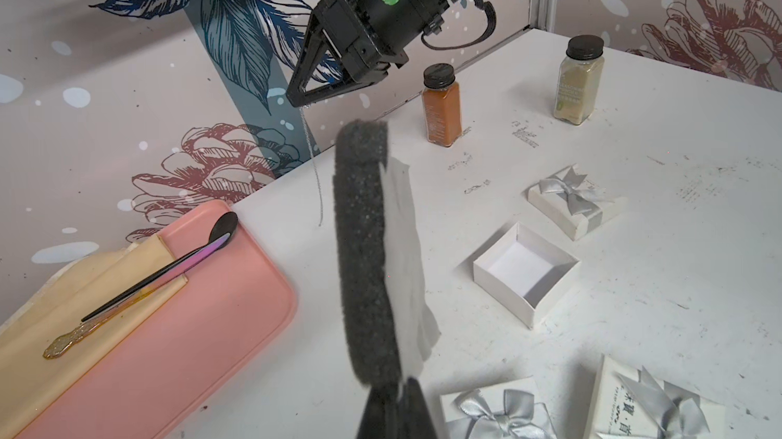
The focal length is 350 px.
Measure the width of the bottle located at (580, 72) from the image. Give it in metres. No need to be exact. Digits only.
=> 0.05
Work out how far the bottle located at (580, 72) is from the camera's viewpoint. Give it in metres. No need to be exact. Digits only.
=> 0.46
